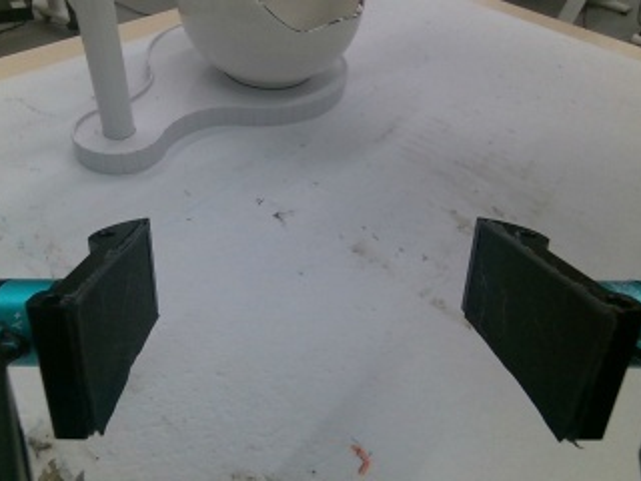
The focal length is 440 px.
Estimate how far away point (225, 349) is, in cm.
20.0
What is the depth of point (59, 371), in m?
0.070
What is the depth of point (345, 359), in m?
0.202
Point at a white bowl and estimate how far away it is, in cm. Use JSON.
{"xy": [271, 41], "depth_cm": 28.2}
